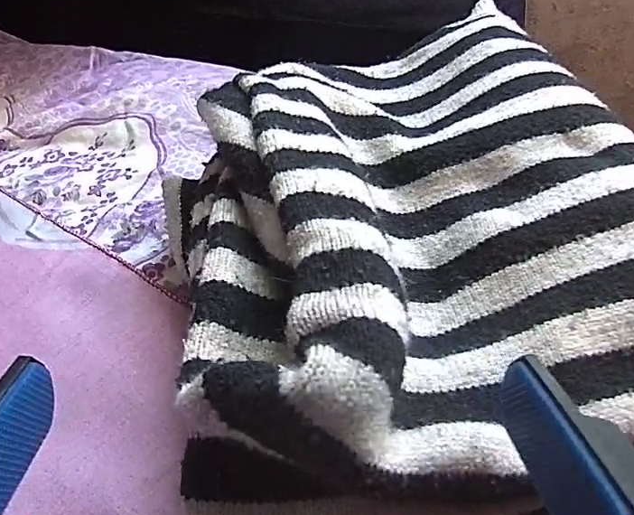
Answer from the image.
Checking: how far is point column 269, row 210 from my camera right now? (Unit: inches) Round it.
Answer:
about 7 inches
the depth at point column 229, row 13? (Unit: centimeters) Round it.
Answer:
about 53 centimeters
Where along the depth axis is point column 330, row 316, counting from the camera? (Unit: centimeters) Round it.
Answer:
about 12 centimeters
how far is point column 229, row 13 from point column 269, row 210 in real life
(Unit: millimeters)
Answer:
about 440 millimeters
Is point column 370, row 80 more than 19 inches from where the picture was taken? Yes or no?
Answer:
no
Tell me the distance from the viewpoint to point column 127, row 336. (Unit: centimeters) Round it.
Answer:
about 22 centimeters
